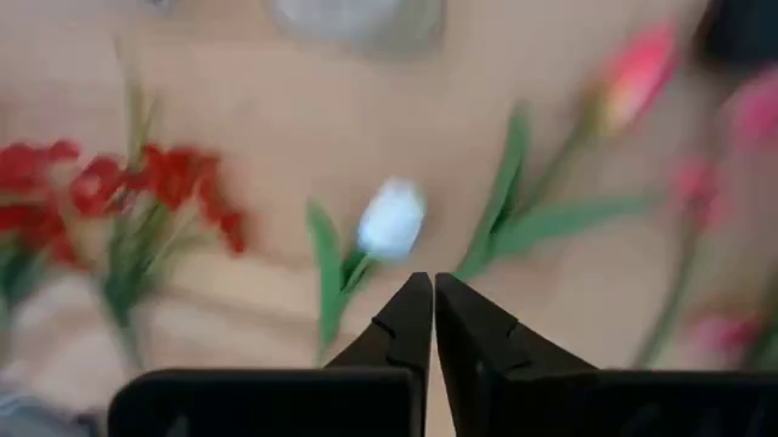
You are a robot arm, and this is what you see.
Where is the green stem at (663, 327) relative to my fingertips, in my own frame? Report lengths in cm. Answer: Right by 13.7 centimeters, down by 7.3 centimeters, forward by 8.2 centimeters
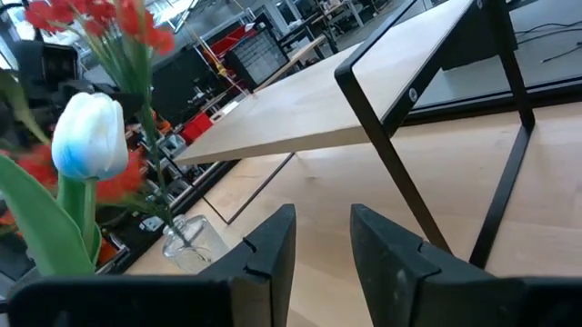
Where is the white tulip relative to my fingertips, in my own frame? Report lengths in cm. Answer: Left by 11.1 centimeters, up by 1.4 centimeters, forward by 4.2 centimeters
